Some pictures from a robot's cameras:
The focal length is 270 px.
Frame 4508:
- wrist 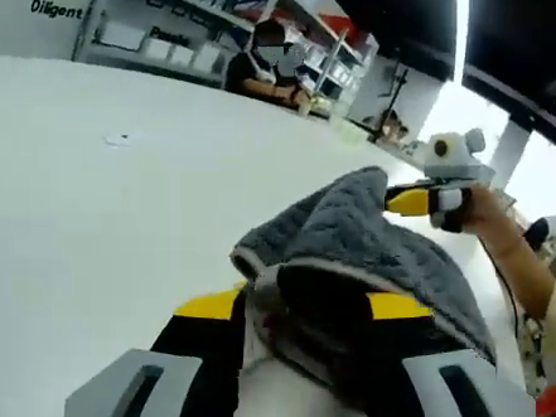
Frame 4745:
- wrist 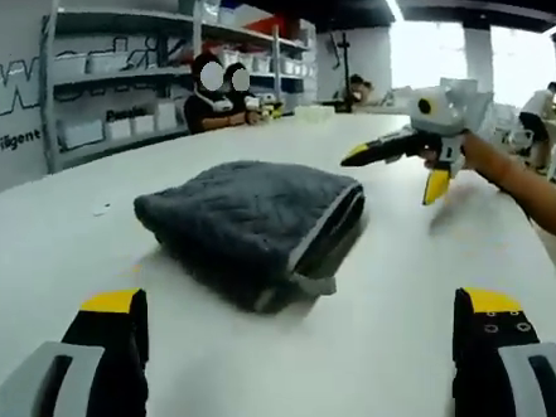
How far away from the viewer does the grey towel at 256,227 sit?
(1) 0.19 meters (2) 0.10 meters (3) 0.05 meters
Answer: (1)
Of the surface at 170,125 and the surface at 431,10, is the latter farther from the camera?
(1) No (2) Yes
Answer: (2)
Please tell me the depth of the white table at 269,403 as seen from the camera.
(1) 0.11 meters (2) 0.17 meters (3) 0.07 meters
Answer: (1)
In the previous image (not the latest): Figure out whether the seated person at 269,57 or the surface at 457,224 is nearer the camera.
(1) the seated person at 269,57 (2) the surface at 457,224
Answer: (2)
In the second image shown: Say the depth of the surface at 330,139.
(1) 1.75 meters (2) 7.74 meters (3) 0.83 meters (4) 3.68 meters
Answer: (3)
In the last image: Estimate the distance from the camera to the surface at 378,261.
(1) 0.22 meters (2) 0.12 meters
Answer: (1)
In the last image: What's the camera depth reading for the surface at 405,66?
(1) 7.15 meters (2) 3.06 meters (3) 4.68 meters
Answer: (3)
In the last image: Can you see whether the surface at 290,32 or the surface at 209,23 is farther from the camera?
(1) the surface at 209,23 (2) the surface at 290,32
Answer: (2)
